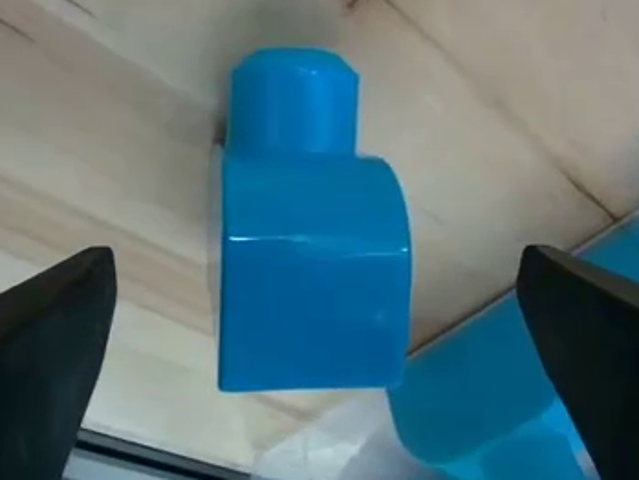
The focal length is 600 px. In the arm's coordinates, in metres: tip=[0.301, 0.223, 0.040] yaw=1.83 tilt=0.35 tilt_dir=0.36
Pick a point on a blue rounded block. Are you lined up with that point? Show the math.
Blue rounded block: at (317, 262)
Where the gripper would land: (334, 276)
Offset right in the image ~ -0.004 m
Offset up in the image ~ 0.007 m
Image right, in the arm's axes = (cos(yaw), sin(yaw)) = (cos(1.83), sin(1.83)) = (-0.256, 0.967)
Image up, in the arm's axes = (-sin(yaw), cos(yaw)) = (-0.967, -0.256)
Move = offset right * image right + offset up * image up = -0.004 * (-0.256, 0.967) + 0.007 * (-0.967, -0.256) = (-0.006, -0.006) m
Target = tip + move = (0.301, 0.223) + (-0.006, -0.006) = (0.295, 0.217) m
Length of the move = sqrt((-0.006)**2 + (-0.006)**2) = 0.008 m
Lined up (within 0.02 m)? 0.008 < 0.02, so yes
